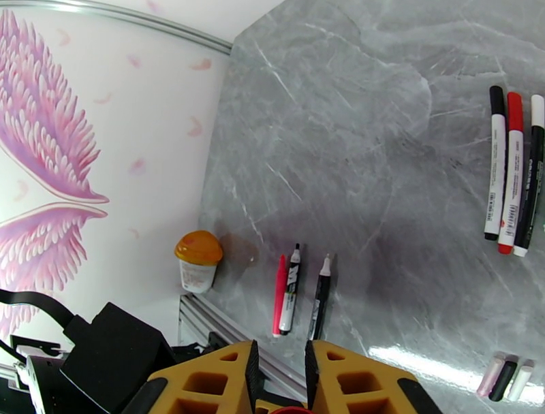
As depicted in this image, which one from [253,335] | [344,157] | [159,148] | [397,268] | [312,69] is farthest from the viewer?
[159,148]

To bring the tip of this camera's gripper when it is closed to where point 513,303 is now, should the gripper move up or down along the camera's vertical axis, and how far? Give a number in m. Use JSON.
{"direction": "down", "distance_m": 0.033}

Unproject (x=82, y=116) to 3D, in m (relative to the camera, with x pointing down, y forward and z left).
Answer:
(-0.227, 0.552, 0.491)

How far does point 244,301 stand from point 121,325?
0.416 metres

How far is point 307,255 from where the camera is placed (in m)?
0.386

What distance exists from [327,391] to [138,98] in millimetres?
762

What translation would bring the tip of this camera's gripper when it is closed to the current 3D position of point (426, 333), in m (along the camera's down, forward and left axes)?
(0.075, 0.147, -0.141)

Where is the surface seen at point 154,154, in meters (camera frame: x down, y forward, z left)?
(-0.137, 0.680, 0.321)

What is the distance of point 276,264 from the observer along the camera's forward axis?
0.436 meters

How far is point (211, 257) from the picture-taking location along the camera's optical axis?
0.538 meters

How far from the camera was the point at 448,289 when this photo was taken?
0.229 m

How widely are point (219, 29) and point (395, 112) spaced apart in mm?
618

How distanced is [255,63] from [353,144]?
0.372 metres

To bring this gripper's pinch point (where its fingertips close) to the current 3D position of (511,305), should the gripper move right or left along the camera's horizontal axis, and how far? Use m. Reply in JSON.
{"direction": "right", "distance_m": 0.198}

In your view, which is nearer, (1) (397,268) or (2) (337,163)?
(1) (397,268)

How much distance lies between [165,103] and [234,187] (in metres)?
0.333

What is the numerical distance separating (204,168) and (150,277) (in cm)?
32.8

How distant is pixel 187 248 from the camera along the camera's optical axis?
52.5 cm

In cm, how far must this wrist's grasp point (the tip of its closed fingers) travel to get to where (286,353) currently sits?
34.1

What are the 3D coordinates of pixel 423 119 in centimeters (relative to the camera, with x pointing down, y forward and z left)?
(-9.6, 27.1, -15.4)

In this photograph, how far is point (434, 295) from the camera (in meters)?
0.239

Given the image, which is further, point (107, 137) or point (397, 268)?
point (107, 137)

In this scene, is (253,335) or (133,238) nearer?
(253,335)

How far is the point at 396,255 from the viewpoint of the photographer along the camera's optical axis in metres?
0.282

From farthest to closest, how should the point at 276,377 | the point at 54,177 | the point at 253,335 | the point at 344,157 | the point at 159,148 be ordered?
the point at 159,148 → the point at 54,177 → the point at 253,335 → the point at 276,377 → the point at 344,157

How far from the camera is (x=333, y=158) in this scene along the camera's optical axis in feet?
1.220

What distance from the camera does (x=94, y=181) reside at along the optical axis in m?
0.592
